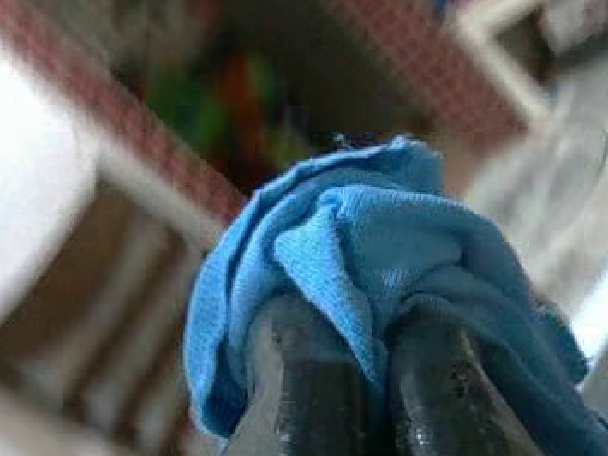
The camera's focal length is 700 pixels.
Query: In three-dimensional space, how far apart are the spot at (60, 384) and the spot at (531, 448)? Measure in centimetres. Digits only.
Result: 99.3
Query: Compute the depth of the spot at (531, 448) in camera coordinates. Measure in centimetres. Digits only.
Result: 6.4
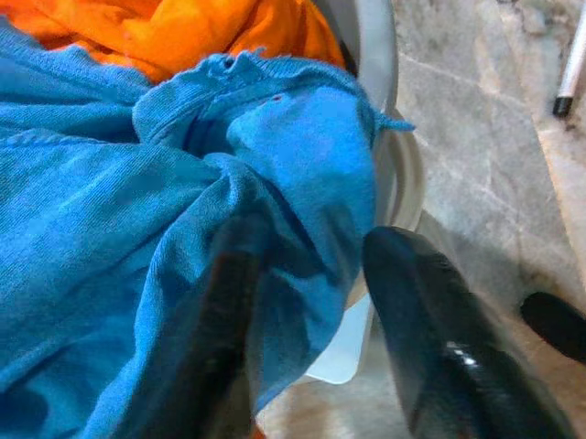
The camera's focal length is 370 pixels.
Query: In three-dimensional space, how far apart are the spot at (334, 220) and the spot at (333, 305)? Measure in centimetres. Digits only.
Result: 2.7
Query: Compute the depth of the spot at (524, 101) in camera coordinates. Measure in centimetres. Digits only.
Result: 69.5
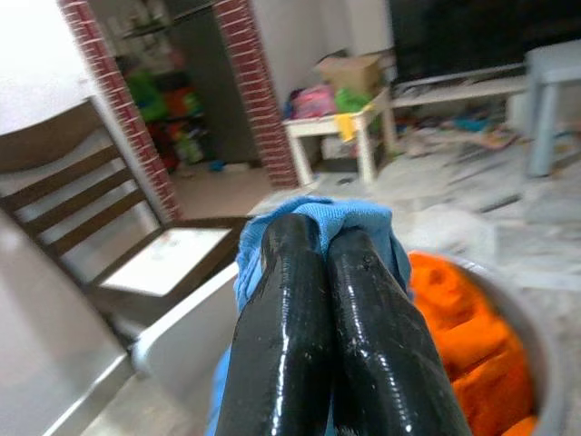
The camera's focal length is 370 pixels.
Query: In three-dimensional space, how far apart are the spot at (19, 229) and the spot at (71, 376)? Measure in centimetres. Digits only.
Result: 45.4
Query: Compute the depth of the spot at (19, 229) in camera coordinates. Measure in centimetres. Digits only.
Result: 89.1
